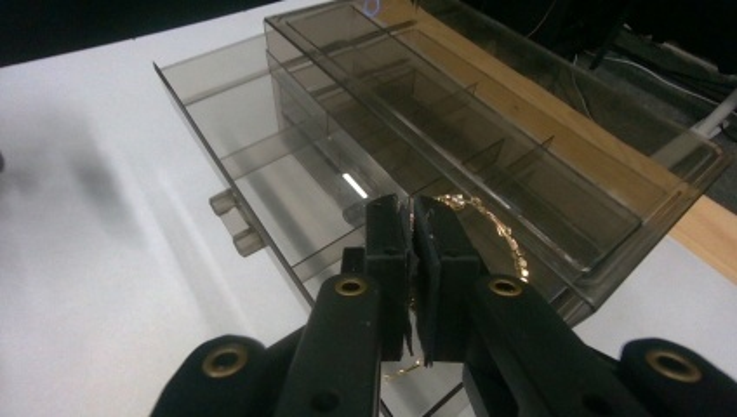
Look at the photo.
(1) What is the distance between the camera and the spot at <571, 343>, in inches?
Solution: about 2.2 in
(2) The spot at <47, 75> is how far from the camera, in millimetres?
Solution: about 353 mm
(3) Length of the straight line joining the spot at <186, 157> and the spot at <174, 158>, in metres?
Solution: about 0.009 m
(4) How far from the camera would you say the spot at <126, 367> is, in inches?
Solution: about 8.1 in
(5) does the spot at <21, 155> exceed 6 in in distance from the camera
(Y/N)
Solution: Y
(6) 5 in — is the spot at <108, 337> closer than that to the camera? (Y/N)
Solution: N
